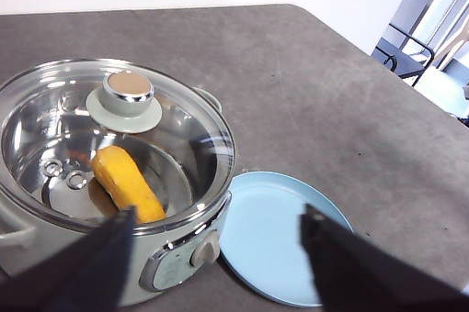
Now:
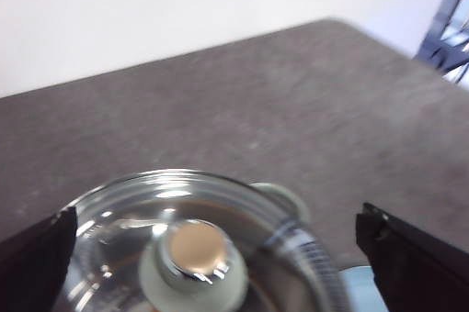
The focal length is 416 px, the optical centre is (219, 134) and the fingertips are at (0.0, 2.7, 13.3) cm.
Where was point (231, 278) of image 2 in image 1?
[148, 110]
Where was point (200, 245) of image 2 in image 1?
[132, 83]
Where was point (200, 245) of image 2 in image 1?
[132, 83]
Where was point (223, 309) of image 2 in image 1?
[140, 127]
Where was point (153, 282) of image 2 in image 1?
[95, 106]
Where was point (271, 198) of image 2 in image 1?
[197, 93]
